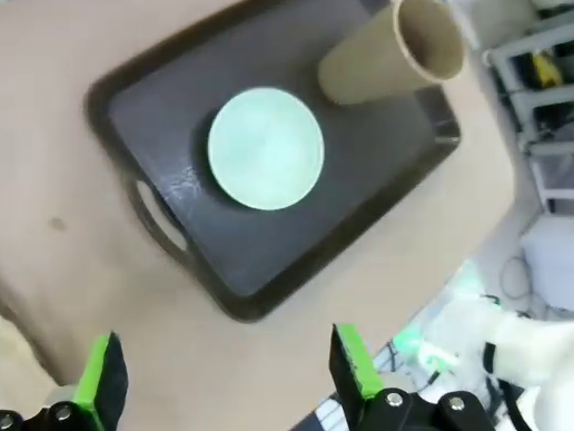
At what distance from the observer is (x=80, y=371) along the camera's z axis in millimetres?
356

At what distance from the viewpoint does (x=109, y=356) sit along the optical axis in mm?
117

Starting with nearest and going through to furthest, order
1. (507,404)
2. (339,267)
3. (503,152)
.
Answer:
(339,267)
(507,404)
(503,152)

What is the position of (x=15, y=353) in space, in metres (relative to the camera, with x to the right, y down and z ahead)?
(-0.266, 0.136, 0.319)

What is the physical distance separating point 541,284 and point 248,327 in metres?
2.228

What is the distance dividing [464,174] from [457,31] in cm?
27.1

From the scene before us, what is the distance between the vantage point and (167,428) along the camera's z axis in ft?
1.292

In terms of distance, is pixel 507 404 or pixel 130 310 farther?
pixel 507 404

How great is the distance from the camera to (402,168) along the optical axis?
0.495 m

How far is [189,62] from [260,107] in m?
0.098

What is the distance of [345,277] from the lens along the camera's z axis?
1.560ft

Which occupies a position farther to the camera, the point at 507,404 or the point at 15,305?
the point at 507,404

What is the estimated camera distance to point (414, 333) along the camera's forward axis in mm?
703

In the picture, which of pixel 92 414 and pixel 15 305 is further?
pixel 15 305

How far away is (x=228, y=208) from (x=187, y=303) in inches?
4.21

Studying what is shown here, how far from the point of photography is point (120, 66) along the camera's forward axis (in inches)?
13.41

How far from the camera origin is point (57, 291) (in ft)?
1.139

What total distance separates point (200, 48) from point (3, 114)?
0.214 meters

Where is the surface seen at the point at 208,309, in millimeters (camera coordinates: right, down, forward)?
(-82, 98, 410)

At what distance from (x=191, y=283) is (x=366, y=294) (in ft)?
0.710

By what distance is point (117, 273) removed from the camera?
1.218ft

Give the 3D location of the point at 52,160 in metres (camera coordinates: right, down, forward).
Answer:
(-0.224, -0.054, 0.342)

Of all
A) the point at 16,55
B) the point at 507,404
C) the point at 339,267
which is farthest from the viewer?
the point at 507,404
